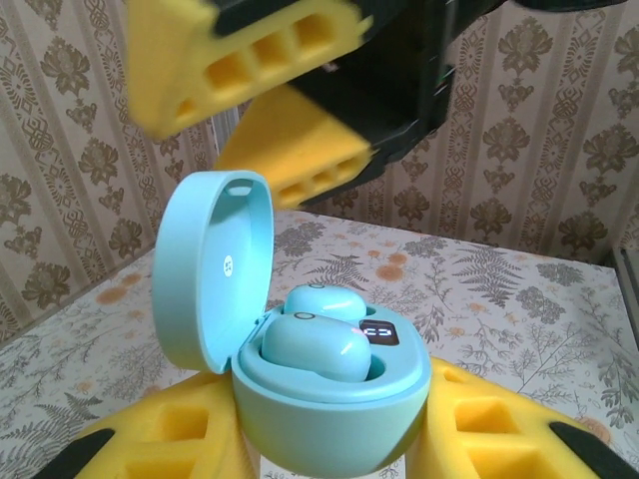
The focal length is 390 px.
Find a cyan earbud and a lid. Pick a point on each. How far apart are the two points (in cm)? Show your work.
Cyan earbud: at (326, 346), depth ≈ 6.6 cm
Lid: at (214, 244), depth ≈ 8.2 cm
Offset in the image plane ≈ 2.9 cm
Depth offset = 8.2 − 6.6 = 1.6 cm
Distance = √(offset in the image plane² + depth offset²) = √(2.9² + 1.6²) = 3.3 cm
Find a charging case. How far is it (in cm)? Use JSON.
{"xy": [324, 428], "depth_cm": 6.0}
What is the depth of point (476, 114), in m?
0.61
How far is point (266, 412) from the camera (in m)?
0.06
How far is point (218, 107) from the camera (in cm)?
9.8
